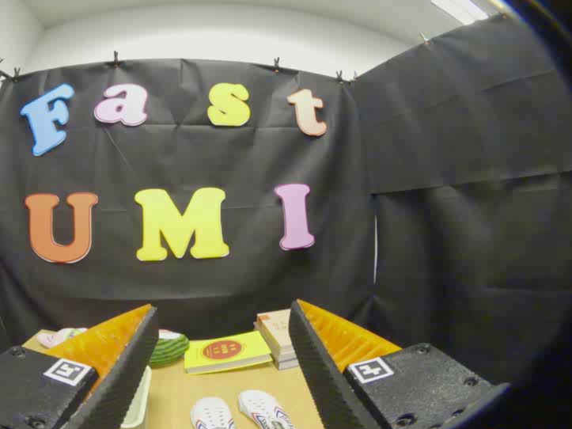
I'm wondering how far the yellow book at pixel (228, 351) is from point (252, 164).
=> Best guess: 80 cm.
How far from the camera would you say the yellow book at pixel (228, 351) is?
=> I'd say 69 cm.
How far would I have to move to get from point (248, 251) to point (430, 170) in a straight line?
=> That's roughly 84 cm.
Which one's further back, point (196, 142) or point (359, 108)?
=> It's point (359, 108).
Checking: how far is point (359, 108) from point (196, 142)?
=> Approximately 85 cm.
What is the Euclidean distance between point (257, 69) and point (89, 288)?
=> Roughly 134 cm.
Does the camera see point (430, 170) at a greater distance than point (89, 288)?
=> Yes.
